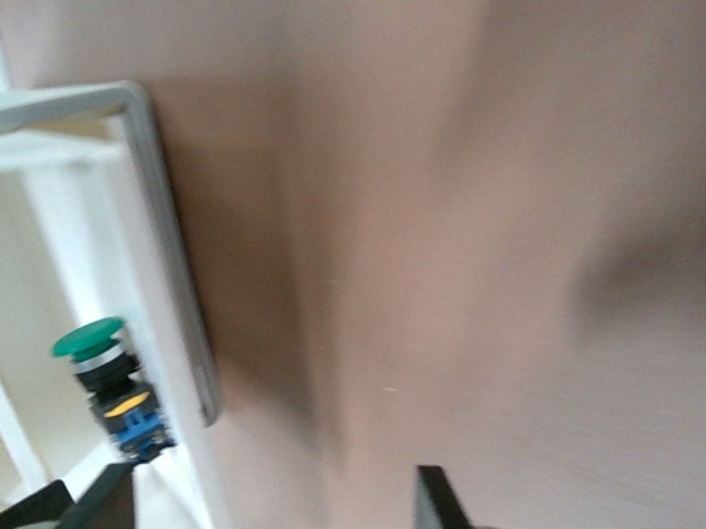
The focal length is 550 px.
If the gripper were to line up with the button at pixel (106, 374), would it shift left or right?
left
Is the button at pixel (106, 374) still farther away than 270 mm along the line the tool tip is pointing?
No
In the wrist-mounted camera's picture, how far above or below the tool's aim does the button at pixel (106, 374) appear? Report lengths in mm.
5 up
